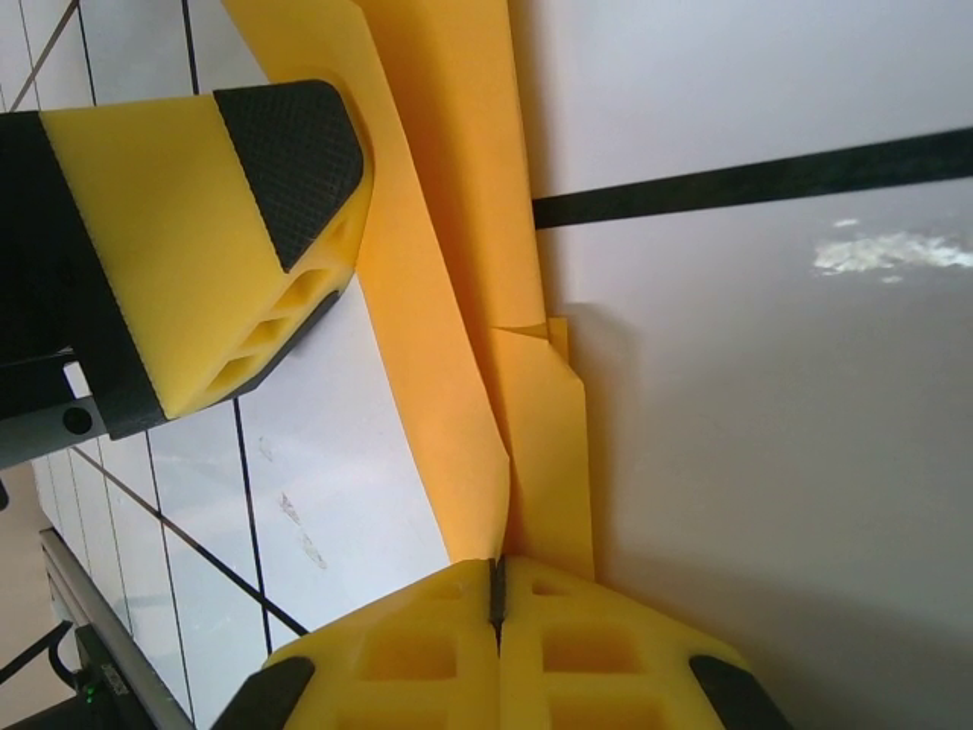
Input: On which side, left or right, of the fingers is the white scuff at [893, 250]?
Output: right
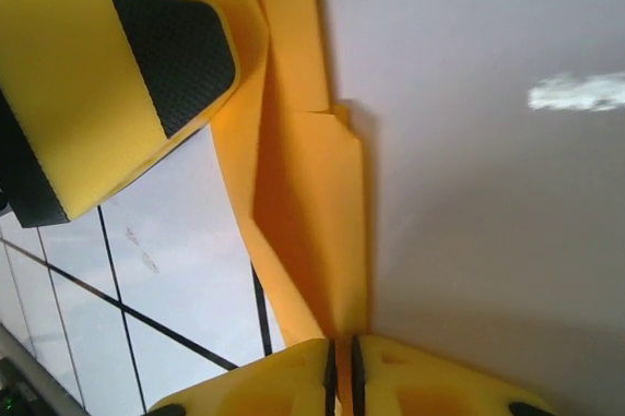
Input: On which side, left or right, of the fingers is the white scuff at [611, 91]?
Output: right
